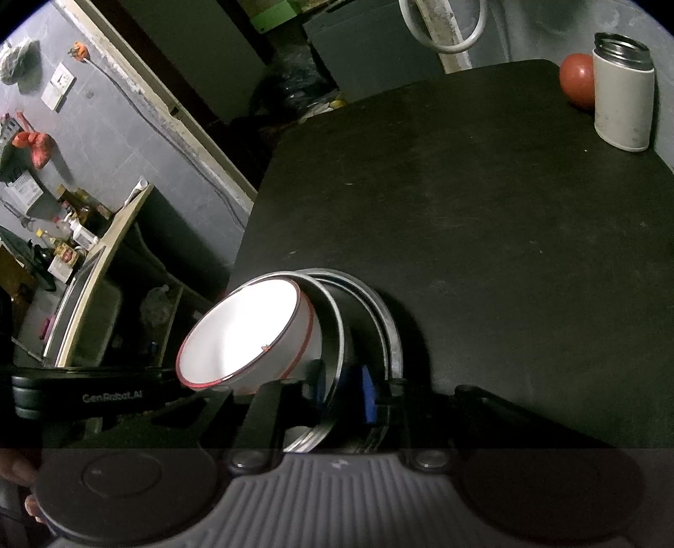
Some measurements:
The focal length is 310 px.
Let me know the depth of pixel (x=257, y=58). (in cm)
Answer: about 145.6 centimetres
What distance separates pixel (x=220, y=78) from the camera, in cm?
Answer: about 126.1 centimetres
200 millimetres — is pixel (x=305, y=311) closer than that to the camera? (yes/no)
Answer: yes
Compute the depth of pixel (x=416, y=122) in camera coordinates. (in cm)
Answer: about 34.0 centimetres
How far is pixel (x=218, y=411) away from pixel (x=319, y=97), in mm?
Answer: about 1686 millimetres
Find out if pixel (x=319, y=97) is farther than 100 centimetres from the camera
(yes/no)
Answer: yes
